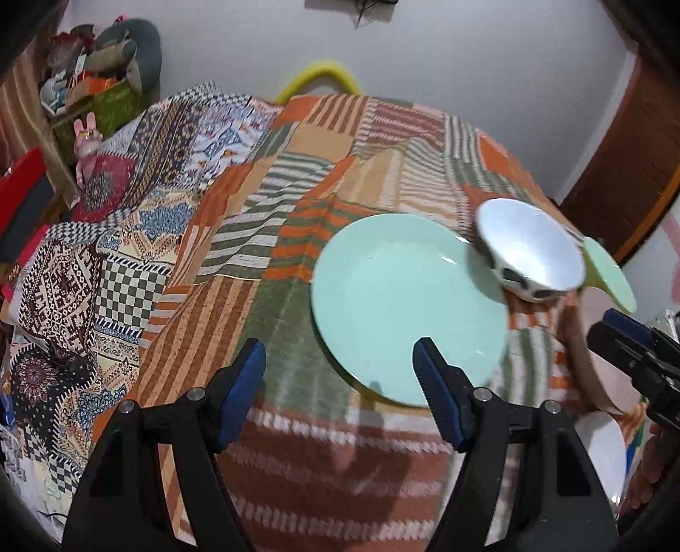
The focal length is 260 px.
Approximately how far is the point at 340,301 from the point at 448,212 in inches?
7.20

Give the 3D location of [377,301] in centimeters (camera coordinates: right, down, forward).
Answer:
(3.1, 2.3, 21.8)

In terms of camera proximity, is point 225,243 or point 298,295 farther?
point 225,243

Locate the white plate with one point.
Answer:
(603, 450)

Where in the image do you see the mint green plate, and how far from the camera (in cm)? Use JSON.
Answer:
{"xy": [408, 306], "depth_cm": 22.0}

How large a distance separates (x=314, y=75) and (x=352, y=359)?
1337 mm

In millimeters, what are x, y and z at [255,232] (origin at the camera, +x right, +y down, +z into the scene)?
(-96, -48, 280)

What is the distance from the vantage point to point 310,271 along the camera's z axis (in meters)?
0.220

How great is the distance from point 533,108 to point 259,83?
167.7 centimetres

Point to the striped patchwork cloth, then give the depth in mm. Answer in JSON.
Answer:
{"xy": [298, 467], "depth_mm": 137}

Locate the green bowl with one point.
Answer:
[608, 275]

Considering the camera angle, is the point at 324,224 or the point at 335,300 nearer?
the point at 335,300

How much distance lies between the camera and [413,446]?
0.153 meters

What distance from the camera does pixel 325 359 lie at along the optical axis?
184 millimetres

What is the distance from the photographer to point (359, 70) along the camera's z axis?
1.018 m

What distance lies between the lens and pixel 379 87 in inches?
43.32

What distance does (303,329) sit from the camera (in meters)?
0.192

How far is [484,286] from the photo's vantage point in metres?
0.236

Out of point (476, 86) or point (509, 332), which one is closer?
point (509, 332)

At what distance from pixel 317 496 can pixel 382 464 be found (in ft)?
0.166

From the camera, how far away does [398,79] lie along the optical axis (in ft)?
3.471
